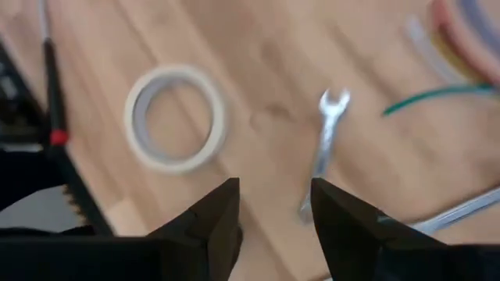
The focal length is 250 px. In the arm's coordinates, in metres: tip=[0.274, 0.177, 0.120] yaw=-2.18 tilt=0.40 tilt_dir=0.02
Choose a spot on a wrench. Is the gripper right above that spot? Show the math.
Wrench: at (324, 148)
Where the gripper would land: (295, 156)
Error right in the picture ~ 0.026 m
Error up in the picture ~ 0.008 m
Picture right, in the arm's axes = (cos(yaw), sin(yaw)) = (cos(-2.18), sin(-2.18)) = (-0.572, -0.820)
Picture up, in the arm's axes = (-sin(yaw), cos(yaw)) = (0.820, -0.572)
Move = error right * picture right + error up * picture up = 0.026 * (-0.572, -0.820) + 0.008 * (0.820, -0.572) = (-0.008, -0.026) m
Goal = tip + move = (0.274, 0.177) + (-0.008, -0.026) = (0.266, 0.151) m
Length of the move = sqrt((-0.008)**2 + (-0.026)**2) = 0.027 m
Lined up (within 0.02 m)? 0.027 >= 0.02, so no
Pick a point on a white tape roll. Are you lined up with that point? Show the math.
White tape roll: at (176, 117)
Where the gripper would land: (295, 156)
Error right in the picture ~ -0.117 m
Error up in the picture ~ 0.037 m
Picture right, in the arm's axes = (cos(yaw), sin(yaw)) = (cos(-2.18), sin(-2.18)) = (-0.572, -0.820)
Picture up, in the arm's axes = (-sin(yaw), cos(yaw)) = (0.820, -0.572)
Move = error right * picture right + error up * picture up = -0.117 * (-0.572, -0.820) + 0.037 * (0.820, -0.572) = (0.097, 0.075) m
Goal = tip + move = (0.274, 0.177) + (0.097, 0.075) = (0.371, 0.252) m
Length of the move = sqrt(0.097**2 + 0.075**2) = 0.123 m
Lined up (within 0.02 m)? 0.123 >= 0.02, so no
